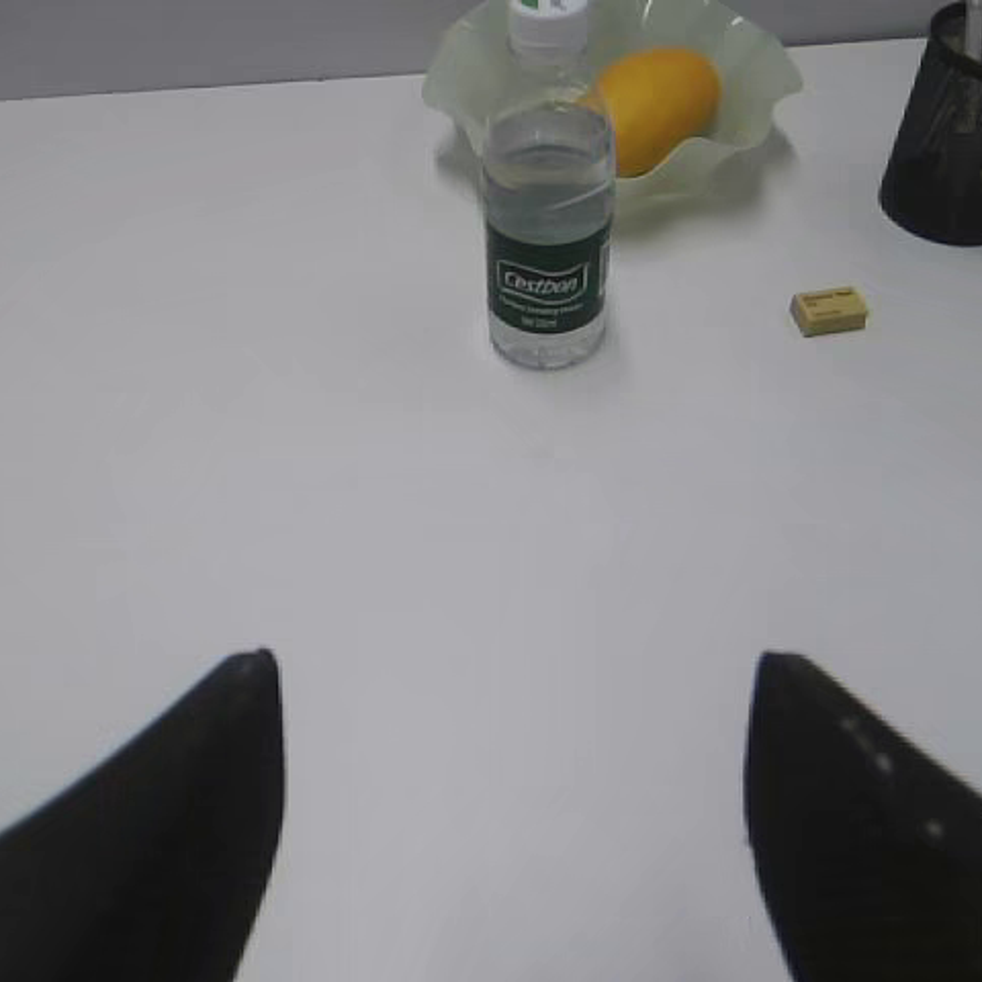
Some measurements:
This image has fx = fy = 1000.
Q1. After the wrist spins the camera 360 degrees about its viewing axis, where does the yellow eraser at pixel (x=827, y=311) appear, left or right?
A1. right

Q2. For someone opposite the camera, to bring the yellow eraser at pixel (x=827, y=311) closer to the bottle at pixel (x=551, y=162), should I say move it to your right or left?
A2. right

